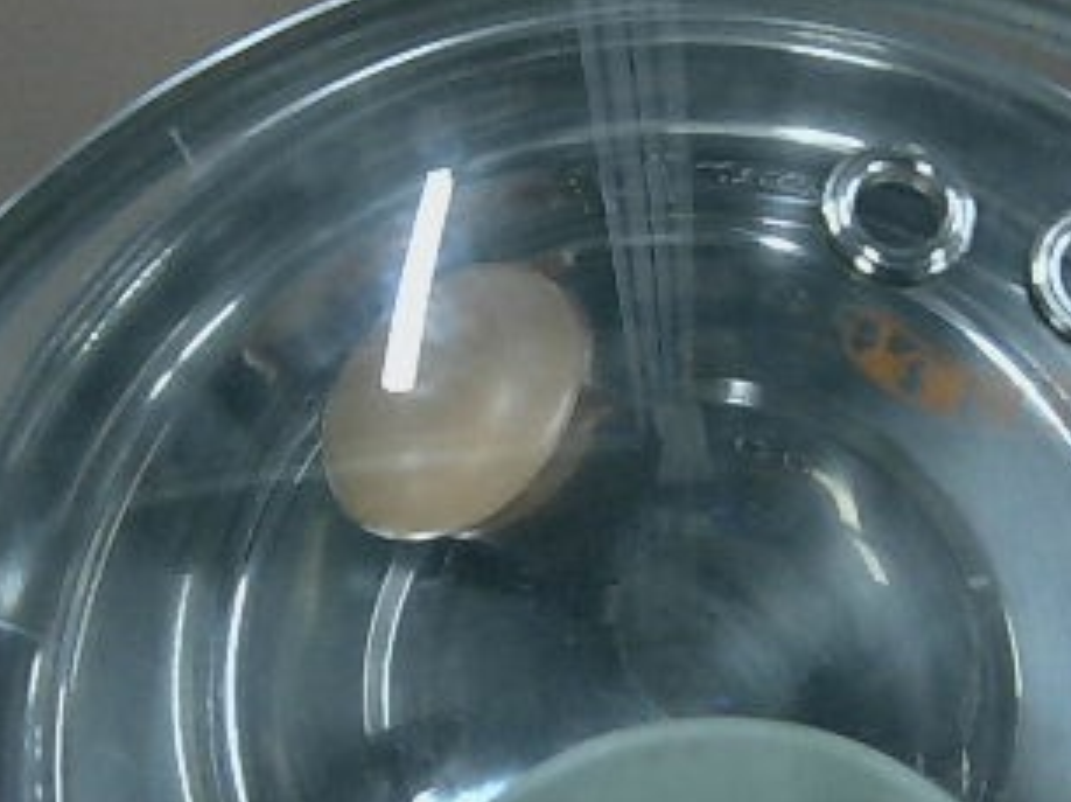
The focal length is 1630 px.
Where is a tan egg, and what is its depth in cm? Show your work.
Position in the image: (439, 429)
Edges: (350, 514), (570, 294)
Span in pixels = √((570 - 350)² + (514 - 294)²) = 311 px
True span ≈ 5.7 cm
Depth = focal length × true span / span in pixels = 1630 × 5.7 / 311 = 29.9 cm
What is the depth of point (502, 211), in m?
0.254
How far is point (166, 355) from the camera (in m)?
0.237
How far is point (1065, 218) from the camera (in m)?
0.237
